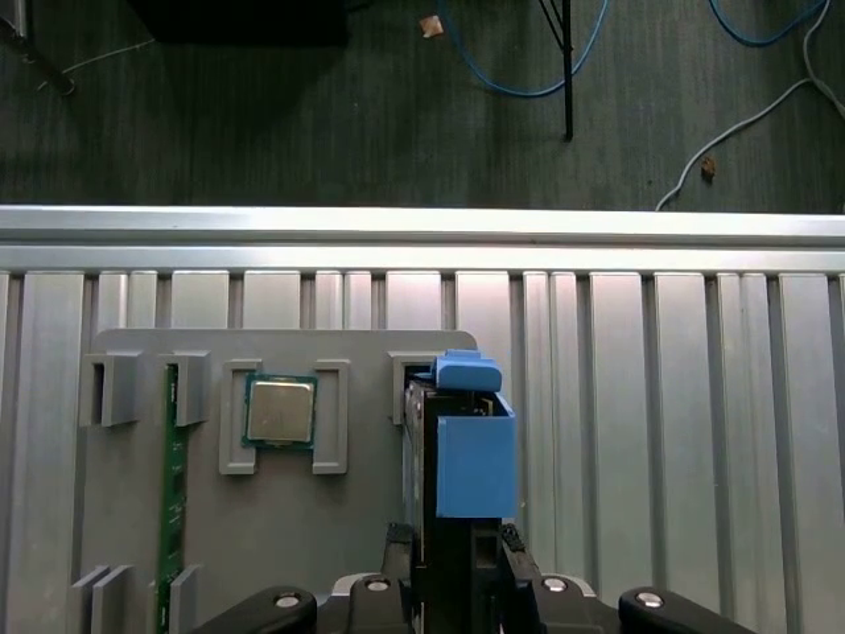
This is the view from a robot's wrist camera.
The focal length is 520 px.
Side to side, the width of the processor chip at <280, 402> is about 3.4 cm.
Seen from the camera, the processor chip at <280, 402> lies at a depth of 26.6 cm.
